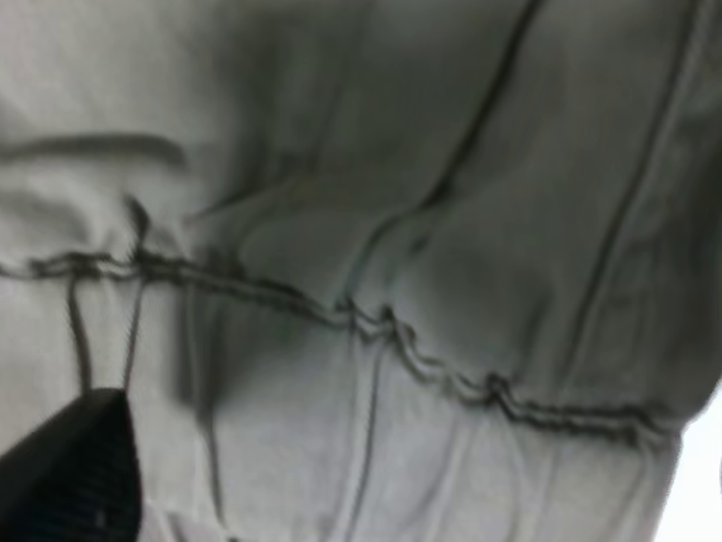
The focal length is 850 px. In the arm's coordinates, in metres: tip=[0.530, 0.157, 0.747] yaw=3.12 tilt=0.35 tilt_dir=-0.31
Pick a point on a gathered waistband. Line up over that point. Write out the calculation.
Gathered waistband: at (363, 320)
Spot straight below the gripper: (423, 443)
Offset right in the image ≈ -0.009 m
Offset up in the image ≈ 0.018 m
Image right, in the arm's axes = (cos(yaw), sin(yaw)) = (cos(3.12), sin(3.12)) = (-1.000, 0.022)
Image up, in the arm's axes = (-sin(yaw), cos(yaw)) = (-0.022, -1.000)
Move = offset right × image right + offset up × image up = -0.009 × (-1.000, 0.022) + 0.018 × (-0.022, -1.000) = (0.009, -0.018) m
Goal = tip + move = (0.530, 0.157) + (0.009, -0.018) = (0.539, 0.139) m
Distance to move = √(0.009² + (-0.018)²) = 0.02012 m
Lined up before moving (within 0.02 m)? 0.02012 ≥ 0.02, so no
